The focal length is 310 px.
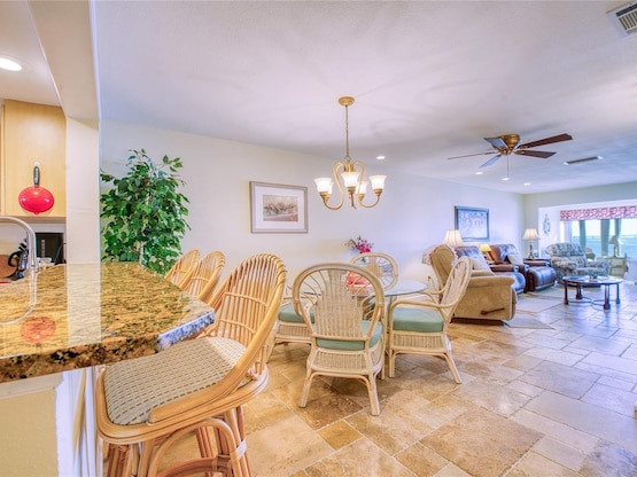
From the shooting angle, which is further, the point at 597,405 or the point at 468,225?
the point at 468,225

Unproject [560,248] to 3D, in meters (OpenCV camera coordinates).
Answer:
(5.50, 0.22, 6.87)

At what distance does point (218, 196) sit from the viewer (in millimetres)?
3549

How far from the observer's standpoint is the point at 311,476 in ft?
4.77

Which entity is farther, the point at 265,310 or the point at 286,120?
the point at 286,120

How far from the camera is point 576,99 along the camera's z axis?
2.65m

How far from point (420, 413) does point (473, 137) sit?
3.12m

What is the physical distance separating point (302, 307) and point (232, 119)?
2.08 metres

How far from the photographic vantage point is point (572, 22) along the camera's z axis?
1.71m

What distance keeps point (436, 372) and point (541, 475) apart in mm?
1099

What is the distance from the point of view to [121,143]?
120 inches

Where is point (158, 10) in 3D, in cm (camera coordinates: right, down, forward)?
(-83, -118, 160)

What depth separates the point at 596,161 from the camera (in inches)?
187

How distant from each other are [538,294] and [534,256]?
2.71 m

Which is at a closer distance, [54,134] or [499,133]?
[54,134]

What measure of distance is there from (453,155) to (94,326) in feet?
15.7

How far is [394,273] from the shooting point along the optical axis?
2.90 m

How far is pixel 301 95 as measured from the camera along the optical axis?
255 centimetres

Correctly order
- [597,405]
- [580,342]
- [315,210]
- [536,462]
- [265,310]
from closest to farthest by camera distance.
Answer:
[265,310], [536,462], [597,405], [580,342], [315,210]

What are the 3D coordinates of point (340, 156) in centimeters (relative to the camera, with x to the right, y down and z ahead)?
(32, -121, 450)

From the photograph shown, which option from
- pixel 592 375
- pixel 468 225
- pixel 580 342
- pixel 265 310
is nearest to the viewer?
pixel 265 310

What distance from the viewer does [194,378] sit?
896mm

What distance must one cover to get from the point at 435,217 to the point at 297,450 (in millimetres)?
5313
